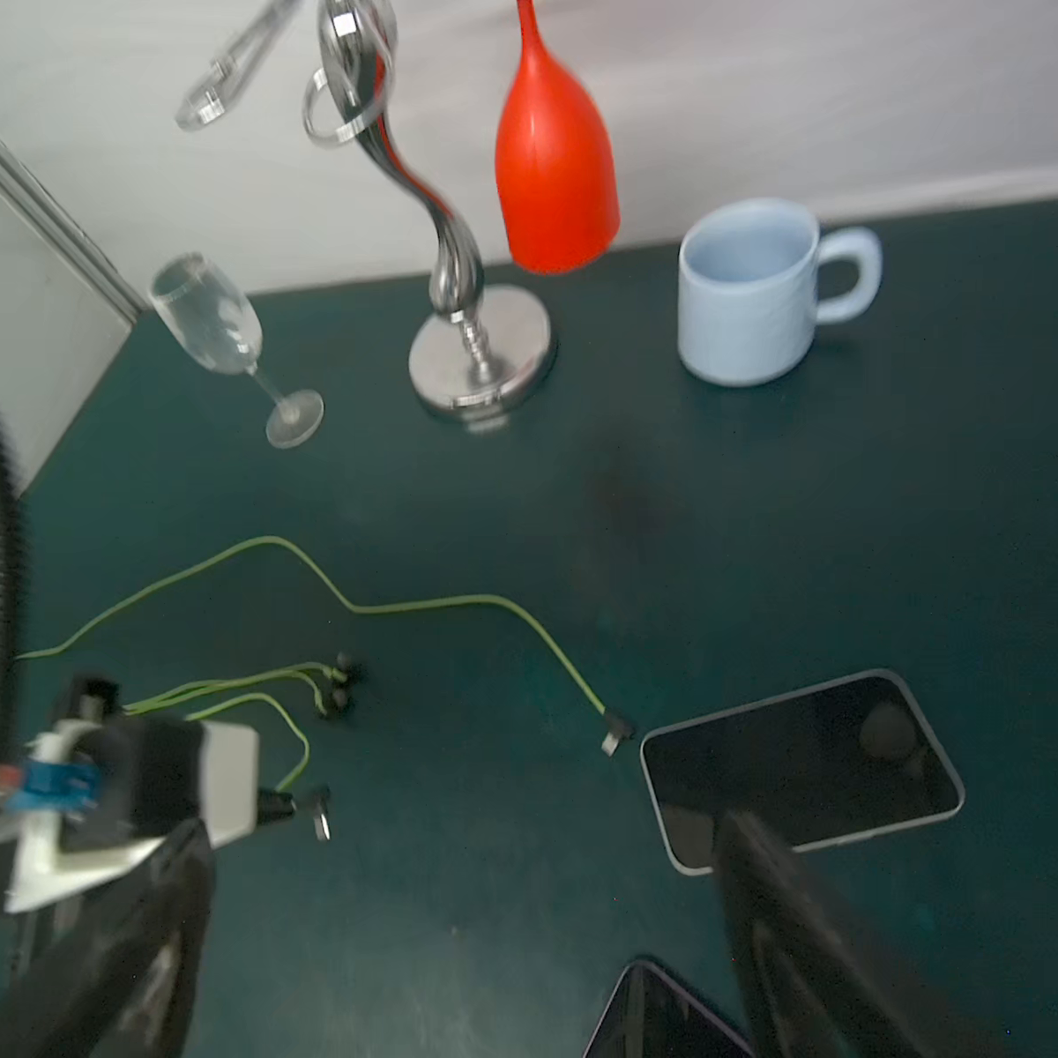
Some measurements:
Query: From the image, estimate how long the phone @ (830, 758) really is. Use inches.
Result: 5.8in
